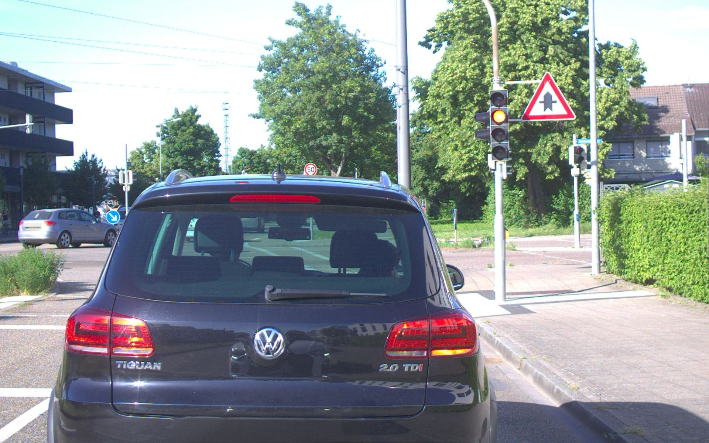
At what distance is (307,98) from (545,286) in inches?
1842

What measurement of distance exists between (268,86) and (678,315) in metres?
55.9

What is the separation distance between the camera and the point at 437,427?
464 centimetres

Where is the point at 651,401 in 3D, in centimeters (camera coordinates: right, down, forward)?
(219, 134, 926)

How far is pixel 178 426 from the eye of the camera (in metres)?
4.72

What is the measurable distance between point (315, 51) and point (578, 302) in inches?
2056

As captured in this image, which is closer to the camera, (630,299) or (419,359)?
(419,359)

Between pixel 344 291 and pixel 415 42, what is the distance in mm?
47414

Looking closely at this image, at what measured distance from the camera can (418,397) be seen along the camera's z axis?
472 cm

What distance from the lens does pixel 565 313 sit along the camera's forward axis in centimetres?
1710

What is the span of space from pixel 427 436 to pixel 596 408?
4645mm

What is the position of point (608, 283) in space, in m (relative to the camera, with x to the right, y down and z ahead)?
(4.47, 1.15, 22.07)

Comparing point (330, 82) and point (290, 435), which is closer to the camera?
point (290, 435)

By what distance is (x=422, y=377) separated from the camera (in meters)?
4.71

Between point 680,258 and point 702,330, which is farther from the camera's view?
point 680,258

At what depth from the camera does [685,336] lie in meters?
13.5

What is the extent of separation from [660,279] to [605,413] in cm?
1214

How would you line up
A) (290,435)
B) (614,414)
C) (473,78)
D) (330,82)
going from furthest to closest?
(330,82) → (473,78) → (614,414) → (290,435)

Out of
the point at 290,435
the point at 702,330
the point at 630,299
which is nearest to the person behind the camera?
the point at 290,435

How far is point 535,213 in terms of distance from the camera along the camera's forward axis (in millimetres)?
55481

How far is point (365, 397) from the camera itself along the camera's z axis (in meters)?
4.71

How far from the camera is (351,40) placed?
65.9m

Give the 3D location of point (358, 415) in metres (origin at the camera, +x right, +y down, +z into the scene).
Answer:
(0.02, 0.71, 4.58)
